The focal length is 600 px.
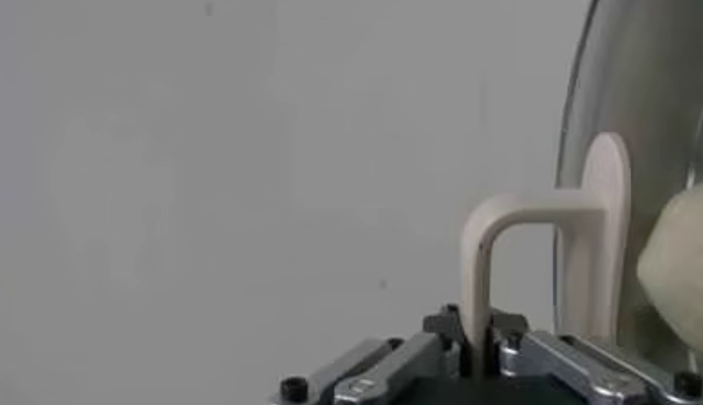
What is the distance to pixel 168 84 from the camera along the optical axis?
50.1cm

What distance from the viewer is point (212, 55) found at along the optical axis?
49.1 cm

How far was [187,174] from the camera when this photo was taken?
51.2cm

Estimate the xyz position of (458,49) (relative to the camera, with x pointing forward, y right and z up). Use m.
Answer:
(0.469, 0.087, 0.123)

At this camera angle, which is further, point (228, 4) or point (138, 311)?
point (138, 311)

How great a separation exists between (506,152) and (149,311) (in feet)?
1.09

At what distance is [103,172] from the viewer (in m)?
0.52

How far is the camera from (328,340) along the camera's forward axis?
52.7cm

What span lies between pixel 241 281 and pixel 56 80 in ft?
0.72

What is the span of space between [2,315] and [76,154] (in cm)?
15.7

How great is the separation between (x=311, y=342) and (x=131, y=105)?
0.809ft

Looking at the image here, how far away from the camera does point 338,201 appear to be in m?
0.50

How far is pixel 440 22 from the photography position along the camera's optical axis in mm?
466

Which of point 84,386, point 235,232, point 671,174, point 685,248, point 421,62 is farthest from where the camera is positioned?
point 84,386

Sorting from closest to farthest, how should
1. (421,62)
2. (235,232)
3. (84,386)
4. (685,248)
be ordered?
(685,248) < (421,62) < (235,232) < (84,386)

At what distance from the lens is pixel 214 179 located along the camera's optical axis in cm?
51.0

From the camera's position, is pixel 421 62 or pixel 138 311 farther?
pixel 138 311

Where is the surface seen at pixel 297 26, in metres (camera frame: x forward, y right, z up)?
(0.478, -0.042, 0.140)

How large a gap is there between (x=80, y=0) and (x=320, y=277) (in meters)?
0.29

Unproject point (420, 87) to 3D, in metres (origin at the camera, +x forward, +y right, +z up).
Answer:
(0.478, 0.057, 0.093)

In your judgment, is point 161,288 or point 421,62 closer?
point 421,62

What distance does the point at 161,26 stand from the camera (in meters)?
0.49

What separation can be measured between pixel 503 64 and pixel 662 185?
22.5 cm
